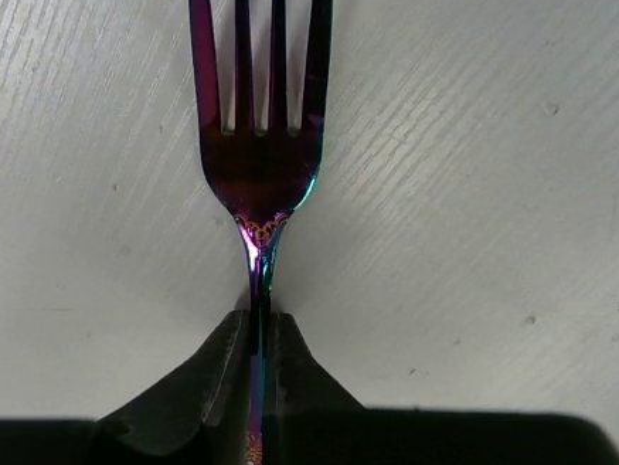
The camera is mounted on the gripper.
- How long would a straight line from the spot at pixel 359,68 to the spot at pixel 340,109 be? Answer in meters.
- 0.009m
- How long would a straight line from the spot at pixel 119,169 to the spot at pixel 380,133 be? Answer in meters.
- 0.058m
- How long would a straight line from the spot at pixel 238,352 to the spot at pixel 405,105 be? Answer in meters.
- 0.064m
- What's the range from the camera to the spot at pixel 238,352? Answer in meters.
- 0.118m
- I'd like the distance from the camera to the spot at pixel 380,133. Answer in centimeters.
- 12.3cm
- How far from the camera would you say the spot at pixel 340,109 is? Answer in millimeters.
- 120mm
